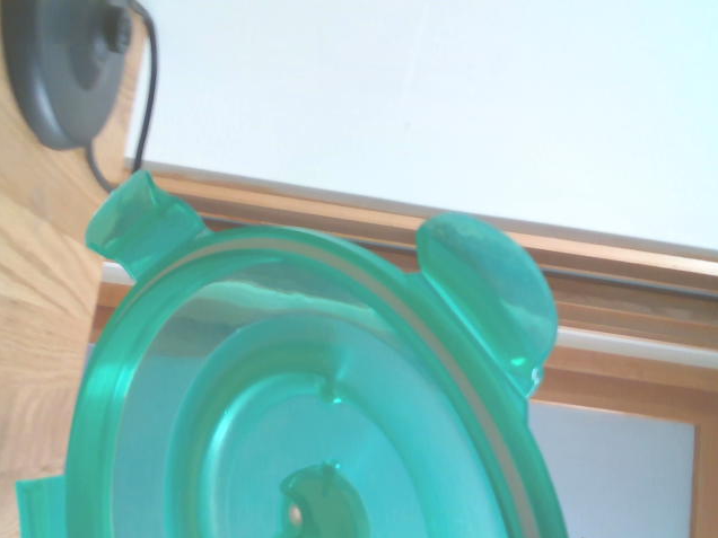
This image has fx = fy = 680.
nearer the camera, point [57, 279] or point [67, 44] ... Point [67, 44].
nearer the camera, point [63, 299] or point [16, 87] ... Point [16, 87].
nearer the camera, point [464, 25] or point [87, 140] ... Point [87, 140].
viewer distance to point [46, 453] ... 19 inches.
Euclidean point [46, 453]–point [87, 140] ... 9 inches.
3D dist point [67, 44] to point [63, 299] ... 7 inches.
